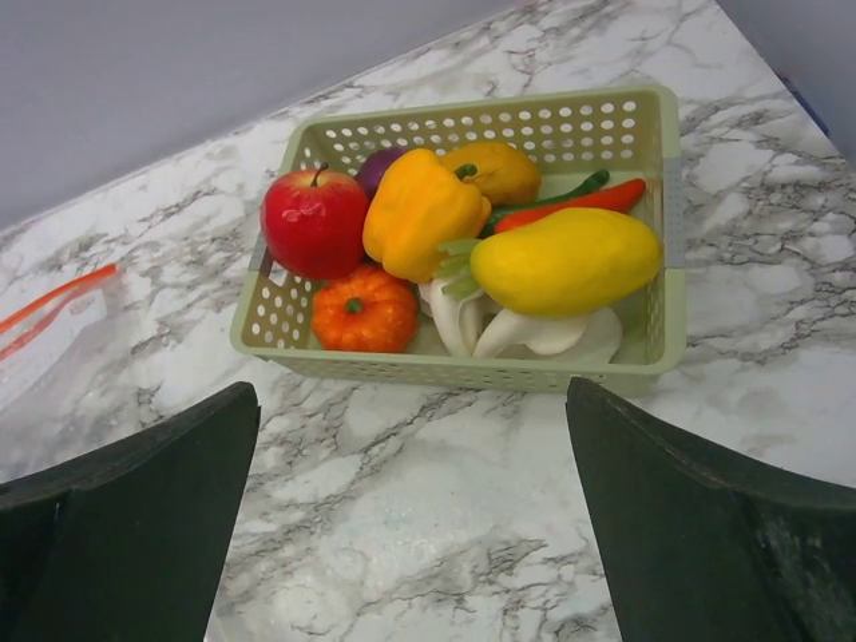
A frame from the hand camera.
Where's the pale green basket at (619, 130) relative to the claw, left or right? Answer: The side of the gripper that the pale green basket at (619, 130) is on is the right.
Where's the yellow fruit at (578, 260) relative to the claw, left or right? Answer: The side of the gripper that the yellow fruit at (578, 260) is on is the right.
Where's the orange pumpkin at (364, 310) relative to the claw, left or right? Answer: The side of the gripper that the orange pumpkin at (364, 310) is on is the left.
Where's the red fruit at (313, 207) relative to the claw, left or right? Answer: The side of the gripper that the red fruit at (313, 207) is on is the left.
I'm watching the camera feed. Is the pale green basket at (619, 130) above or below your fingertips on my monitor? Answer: In the image, the pale green basket at (619, 130) is above the fingertips.
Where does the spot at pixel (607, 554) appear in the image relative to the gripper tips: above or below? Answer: The spot at pixel (607, 554) appears below the gripper tips in the image.
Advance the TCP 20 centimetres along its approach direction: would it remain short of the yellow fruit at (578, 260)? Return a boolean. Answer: False
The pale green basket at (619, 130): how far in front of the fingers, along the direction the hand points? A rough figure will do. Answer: The forward offset of the pale green basket at (619, 130) from the gripper's fingertips along the approach axis is 28 centimetres.
